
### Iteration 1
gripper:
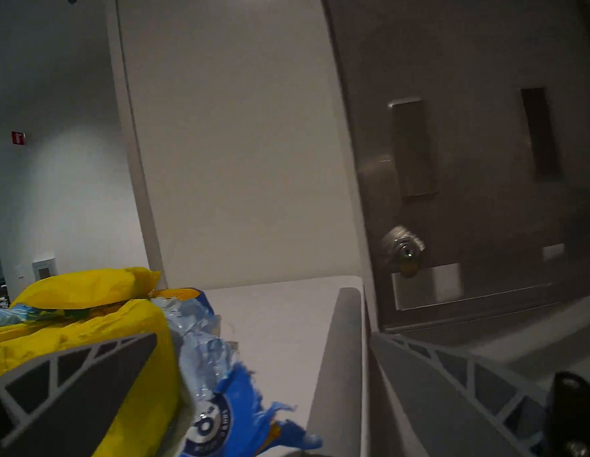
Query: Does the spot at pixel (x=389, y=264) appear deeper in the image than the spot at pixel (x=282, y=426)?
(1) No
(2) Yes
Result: 2

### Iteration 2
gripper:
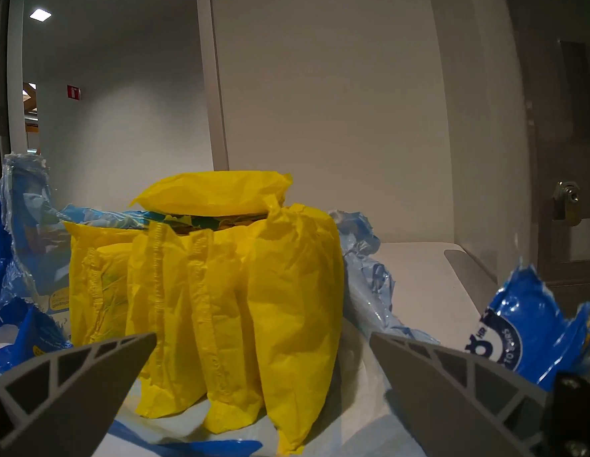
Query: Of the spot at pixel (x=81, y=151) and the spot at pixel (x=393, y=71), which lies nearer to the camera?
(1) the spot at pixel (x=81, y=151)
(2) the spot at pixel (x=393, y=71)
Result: 2
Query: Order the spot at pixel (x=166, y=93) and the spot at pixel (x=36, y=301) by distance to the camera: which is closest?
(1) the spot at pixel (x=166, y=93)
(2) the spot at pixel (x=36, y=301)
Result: 2

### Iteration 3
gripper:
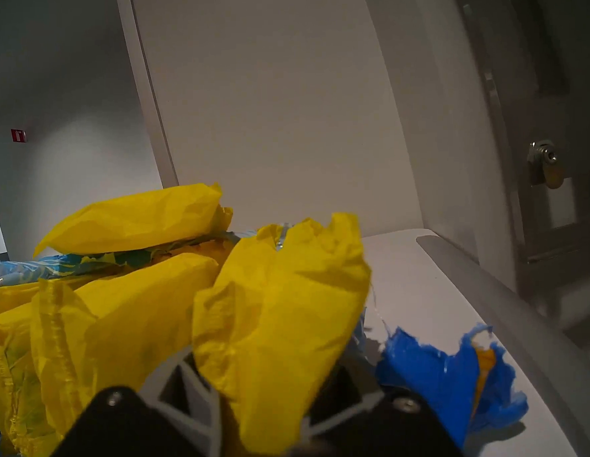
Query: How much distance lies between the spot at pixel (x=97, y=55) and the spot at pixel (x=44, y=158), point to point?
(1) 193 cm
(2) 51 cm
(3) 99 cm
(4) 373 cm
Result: 3
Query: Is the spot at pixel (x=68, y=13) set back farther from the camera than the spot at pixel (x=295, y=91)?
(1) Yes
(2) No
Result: 1
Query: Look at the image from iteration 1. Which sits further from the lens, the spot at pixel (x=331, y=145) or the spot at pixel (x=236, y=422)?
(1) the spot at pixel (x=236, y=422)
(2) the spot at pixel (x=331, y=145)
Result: 2
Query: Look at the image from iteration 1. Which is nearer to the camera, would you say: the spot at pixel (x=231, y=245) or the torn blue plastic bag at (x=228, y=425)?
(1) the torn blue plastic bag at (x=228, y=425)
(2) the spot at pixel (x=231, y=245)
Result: 1

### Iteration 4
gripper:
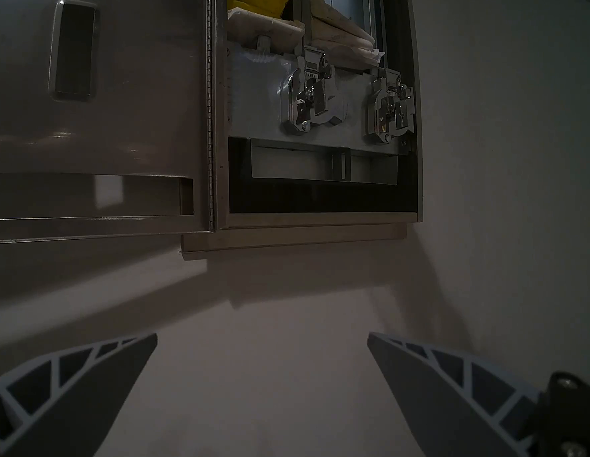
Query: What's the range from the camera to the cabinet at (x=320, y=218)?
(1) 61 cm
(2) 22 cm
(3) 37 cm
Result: 3
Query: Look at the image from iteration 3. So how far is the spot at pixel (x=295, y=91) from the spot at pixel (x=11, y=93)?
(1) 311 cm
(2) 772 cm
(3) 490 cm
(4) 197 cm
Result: 1
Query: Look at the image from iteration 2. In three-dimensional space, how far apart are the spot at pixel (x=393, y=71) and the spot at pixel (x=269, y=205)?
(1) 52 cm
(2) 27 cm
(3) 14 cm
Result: 1
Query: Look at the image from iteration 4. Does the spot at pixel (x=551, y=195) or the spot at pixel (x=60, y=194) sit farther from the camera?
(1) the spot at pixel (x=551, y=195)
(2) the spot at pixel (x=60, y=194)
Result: 1
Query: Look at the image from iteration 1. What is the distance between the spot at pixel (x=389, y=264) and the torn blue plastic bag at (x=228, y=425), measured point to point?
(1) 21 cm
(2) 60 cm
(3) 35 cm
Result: 1
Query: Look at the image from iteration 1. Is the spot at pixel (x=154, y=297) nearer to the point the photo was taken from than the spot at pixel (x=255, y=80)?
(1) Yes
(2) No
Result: 1
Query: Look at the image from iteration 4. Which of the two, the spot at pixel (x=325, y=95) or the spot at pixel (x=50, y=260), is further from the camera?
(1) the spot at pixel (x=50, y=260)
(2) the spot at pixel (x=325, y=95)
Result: 2
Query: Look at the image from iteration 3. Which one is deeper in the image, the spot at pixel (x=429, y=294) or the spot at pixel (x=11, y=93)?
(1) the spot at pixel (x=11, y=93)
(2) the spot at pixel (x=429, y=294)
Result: 1
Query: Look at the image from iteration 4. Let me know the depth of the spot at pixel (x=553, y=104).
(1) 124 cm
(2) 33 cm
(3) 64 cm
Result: 3
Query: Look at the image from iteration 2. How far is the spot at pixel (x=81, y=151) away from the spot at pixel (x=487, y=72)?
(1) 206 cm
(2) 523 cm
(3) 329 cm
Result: 3
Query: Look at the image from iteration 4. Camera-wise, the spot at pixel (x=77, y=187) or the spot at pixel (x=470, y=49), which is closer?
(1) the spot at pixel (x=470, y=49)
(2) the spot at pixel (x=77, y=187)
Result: 2
